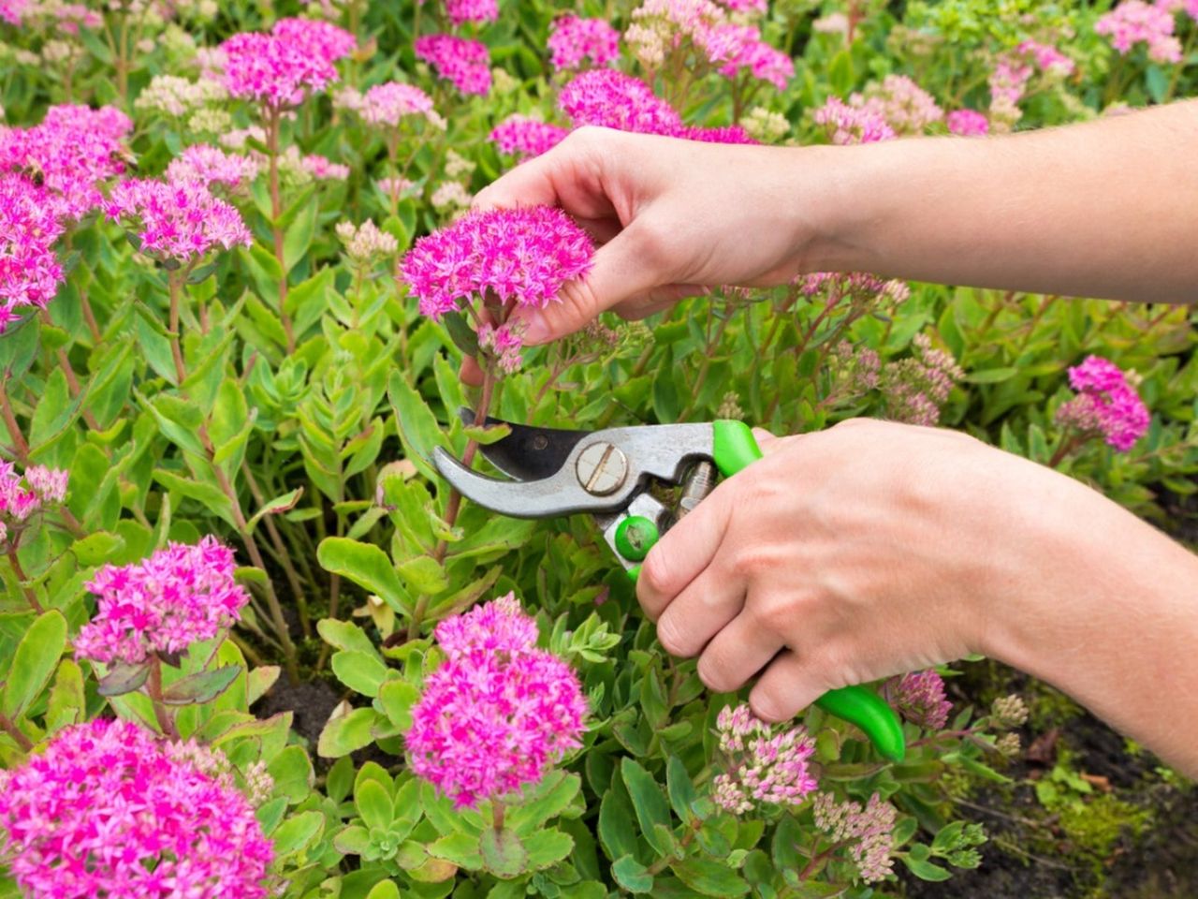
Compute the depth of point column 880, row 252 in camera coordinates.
28.0 inches

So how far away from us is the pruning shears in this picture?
25.3 inches

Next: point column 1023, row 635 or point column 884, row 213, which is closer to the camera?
Point column 1023, row 635

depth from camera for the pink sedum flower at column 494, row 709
21.7 inches

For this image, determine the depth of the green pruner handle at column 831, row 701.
24.1 inches

